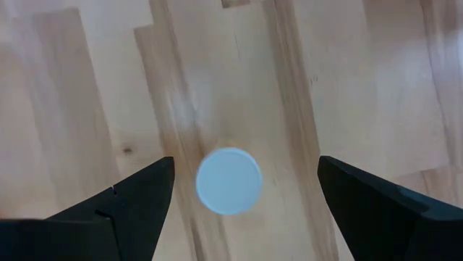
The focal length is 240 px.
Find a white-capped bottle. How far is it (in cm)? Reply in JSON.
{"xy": [229, 181], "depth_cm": 9.1}
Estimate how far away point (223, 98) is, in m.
0.150
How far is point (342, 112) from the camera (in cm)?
15.1
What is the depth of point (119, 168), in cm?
15.1
